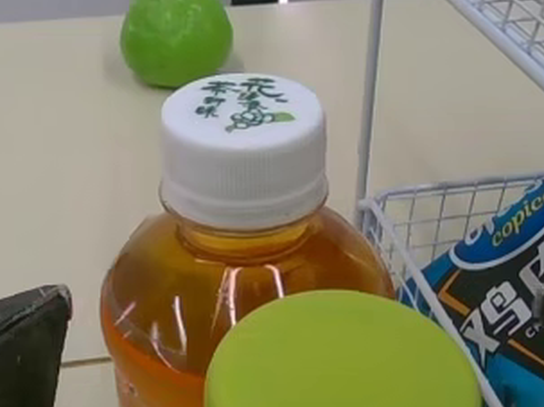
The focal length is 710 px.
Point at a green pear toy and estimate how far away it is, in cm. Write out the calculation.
Pixel: (175, 24)
Edges: (124, 17), (228, 17)
Span in the image = 228 - 124 = 104 px
Real span: about 6.8 cm
Distance = focal length * real span / span in the image = 710 * 6.8 / 104 = 46.4 cm
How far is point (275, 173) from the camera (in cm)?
11.9
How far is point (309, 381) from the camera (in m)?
0.07
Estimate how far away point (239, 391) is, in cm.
7.1
